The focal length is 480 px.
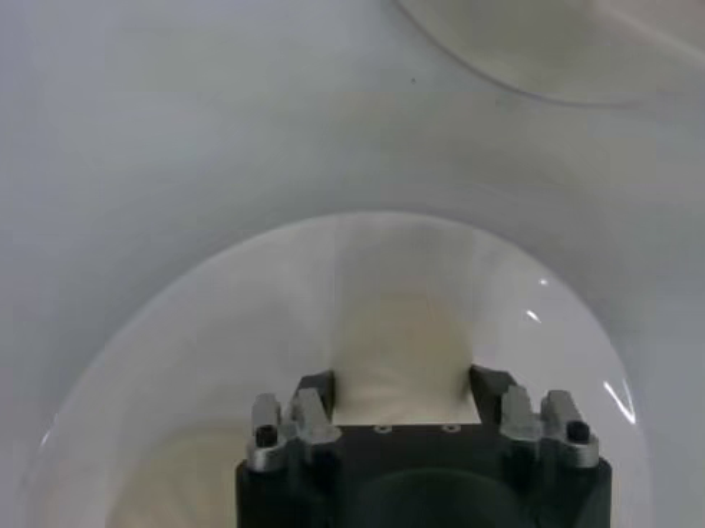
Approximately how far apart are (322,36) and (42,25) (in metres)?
0.128

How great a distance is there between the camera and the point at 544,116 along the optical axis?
276 mm

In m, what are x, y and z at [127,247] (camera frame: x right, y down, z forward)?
(-0.106, -0.008, 0.233)

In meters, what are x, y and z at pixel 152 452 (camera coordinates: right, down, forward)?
(-0.092, 0.087, 0.224)

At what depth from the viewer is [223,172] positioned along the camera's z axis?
241 mm

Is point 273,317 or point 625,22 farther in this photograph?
point 625,22

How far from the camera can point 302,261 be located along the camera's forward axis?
228mm

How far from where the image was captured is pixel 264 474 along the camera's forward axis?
144mm

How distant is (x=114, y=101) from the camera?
232mm

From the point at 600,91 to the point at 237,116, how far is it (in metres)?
0.211

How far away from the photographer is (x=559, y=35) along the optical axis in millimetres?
270

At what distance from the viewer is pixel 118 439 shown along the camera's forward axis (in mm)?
218

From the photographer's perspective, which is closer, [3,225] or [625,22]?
[3,225]

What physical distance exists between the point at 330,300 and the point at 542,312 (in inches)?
4.50

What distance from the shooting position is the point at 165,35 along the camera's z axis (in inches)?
9.32

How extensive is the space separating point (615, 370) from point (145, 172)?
0.267 meters

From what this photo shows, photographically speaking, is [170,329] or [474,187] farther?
[474,187]

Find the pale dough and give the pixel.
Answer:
[401,352]
